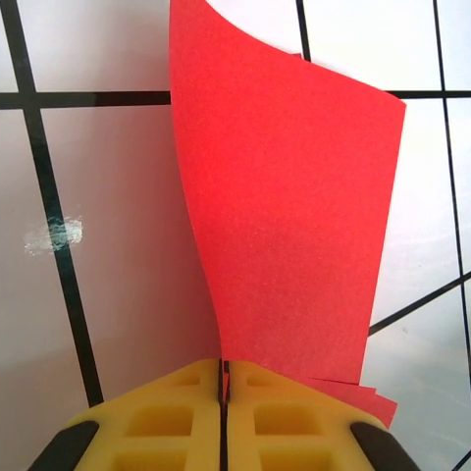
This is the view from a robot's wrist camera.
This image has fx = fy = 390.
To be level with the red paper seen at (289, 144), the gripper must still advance 6.9 cm.
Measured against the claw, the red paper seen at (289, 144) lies right.
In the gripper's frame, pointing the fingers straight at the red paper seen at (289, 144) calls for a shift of 2.3 cm to the right and 4.1 cm up.
